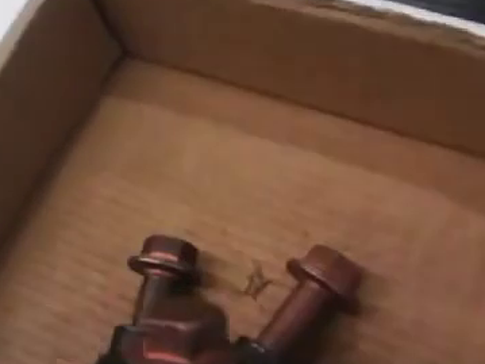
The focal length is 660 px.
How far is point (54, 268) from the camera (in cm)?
20.2
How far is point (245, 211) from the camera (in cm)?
19.7
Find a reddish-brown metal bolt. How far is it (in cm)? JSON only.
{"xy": [326, 274], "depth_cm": 16.8}
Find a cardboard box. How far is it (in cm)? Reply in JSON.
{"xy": [257, 122], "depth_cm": 20.7}
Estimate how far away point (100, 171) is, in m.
0.21
